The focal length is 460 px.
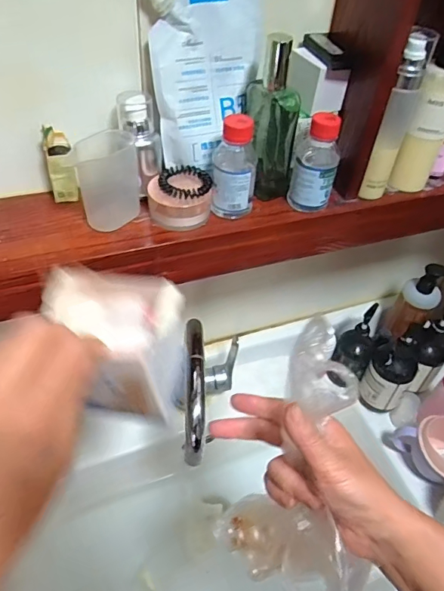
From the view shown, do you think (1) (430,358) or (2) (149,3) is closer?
(2) (149,3)

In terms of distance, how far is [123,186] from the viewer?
452 millimetres

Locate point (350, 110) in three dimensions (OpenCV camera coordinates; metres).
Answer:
(0.135, -0.194, 0.477)

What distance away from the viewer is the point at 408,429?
73.8 cm

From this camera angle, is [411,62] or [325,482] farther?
[411,62]

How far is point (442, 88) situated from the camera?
1.487 ft

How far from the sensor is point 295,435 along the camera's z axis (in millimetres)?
329

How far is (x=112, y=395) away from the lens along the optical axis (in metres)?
0.327

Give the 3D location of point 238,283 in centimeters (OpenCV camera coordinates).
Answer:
(3.5, -2.6, 97.7)

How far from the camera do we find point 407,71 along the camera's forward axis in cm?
43.0

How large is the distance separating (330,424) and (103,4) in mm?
418

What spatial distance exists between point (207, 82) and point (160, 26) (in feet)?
0.224

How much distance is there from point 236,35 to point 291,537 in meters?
0.448

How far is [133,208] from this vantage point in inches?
18.53

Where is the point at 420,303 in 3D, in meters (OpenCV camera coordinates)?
(0.346, 0.013, 0.797)

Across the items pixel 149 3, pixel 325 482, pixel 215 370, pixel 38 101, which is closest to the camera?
pixel 325 482

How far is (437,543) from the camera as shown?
1.093 feet

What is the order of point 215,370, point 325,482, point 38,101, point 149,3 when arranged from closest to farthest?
1. point 325,482
2. point 149,3
3. point 38,101
4. point 215,370

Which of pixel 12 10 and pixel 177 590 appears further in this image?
pixel 177 590

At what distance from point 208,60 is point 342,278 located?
0.558m

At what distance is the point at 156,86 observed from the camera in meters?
0.436

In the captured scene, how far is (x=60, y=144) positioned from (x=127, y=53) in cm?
11.0

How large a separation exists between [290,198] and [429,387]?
54.3 cm
